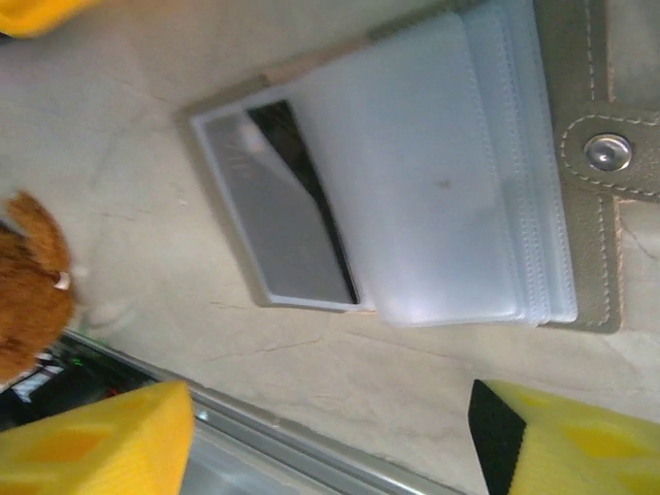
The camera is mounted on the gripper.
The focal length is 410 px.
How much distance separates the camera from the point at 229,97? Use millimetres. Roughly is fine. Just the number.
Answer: 163
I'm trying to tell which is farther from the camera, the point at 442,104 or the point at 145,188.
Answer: point at 145,188
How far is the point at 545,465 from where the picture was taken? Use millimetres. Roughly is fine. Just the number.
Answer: 63
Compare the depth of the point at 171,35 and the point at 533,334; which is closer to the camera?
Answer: point at 533,334
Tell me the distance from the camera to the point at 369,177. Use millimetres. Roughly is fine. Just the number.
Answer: 135
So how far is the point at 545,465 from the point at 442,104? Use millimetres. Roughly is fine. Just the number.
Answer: 89
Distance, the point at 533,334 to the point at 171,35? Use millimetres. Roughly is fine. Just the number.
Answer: 182
